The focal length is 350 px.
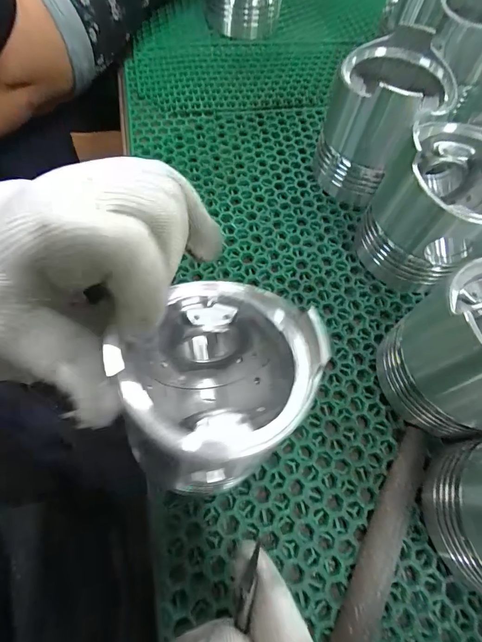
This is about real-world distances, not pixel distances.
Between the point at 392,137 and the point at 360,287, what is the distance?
0.108m

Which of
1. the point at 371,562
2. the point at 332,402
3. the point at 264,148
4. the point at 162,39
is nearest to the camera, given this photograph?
the point at 371,562

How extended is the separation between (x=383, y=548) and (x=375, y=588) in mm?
19

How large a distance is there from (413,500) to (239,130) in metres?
0.333

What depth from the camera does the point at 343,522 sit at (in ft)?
0.669

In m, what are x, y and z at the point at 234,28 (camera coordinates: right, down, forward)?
(-0.007, -0.328, 0.389)

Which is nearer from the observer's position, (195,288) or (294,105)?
(195,288)

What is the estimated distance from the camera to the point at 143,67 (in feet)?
1.186

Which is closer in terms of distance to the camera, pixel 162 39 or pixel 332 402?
pixel 332 402

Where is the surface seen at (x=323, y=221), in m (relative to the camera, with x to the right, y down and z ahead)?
(0.070, -0.084, 0.294)

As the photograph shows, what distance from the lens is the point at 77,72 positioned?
0.344 meters

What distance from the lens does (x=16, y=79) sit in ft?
1.058

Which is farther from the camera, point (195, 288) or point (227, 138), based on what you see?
point (227, 138)

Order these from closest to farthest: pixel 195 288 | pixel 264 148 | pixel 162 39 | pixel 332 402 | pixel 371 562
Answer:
pixel 195 288, pixel 371 562, pixel 332 402, pixel 264 148, pixel 162 39

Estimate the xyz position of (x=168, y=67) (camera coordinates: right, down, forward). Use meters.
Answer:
(-0.076, -0.264, 0.361)

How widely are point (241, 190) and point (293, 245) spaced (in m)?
0.071

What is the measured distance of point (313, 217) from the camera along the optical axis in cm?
29.6

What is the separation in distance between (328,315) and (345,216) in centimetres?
9.8

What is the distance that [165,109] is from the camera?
13.49 inches

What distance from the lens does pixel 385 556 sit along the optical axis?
0.626ft

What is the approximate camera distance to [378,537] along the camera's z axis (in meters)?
0.195

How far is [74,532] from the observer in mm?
279

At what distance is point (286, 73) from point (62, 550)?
49.6 centimetres
